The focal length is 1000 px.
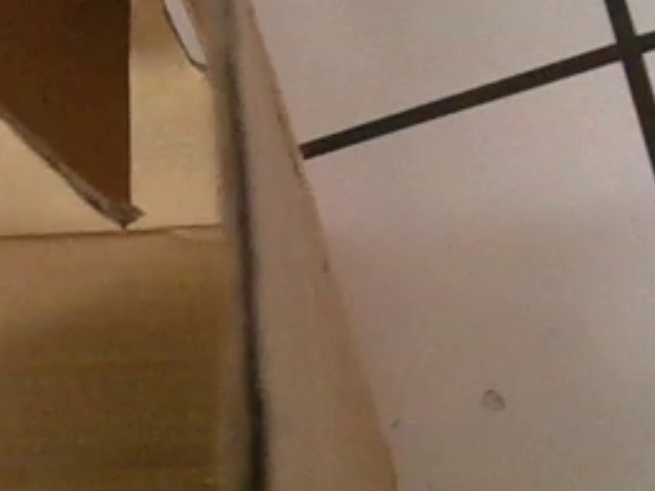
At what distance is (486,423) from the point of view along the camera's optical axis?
17.3cm

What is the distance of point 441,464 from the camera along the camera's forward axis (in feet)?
0.570

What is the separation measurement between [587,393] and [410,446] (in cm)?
3.2

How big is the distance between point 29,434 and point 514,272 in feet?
0.314

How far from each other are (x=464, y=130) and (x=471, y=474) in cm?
6.5

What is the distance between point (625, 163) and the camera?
0.179 metres

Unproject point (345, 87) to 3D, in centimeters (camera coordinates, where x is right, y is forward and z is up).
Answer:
(0.4, 20.7, 3.3)

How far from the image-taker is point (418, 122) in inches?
7.80

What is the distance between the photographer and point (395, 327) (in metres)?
0.186

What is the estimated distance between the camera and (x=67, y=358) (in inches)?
7.55

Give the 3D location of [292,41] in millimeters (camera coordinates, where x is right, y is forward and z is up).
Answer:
(-8, 217, 44)

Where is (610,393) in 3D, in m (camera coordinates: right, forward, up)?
(0.047, 0.167, -0.024)

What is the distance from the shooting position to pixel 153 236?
0.198 meters

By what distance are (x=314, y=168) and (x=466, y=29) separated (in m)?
0.041

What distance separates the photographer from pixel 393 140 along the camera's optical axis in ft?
0.653

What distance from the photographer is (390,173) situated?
0.645 ft
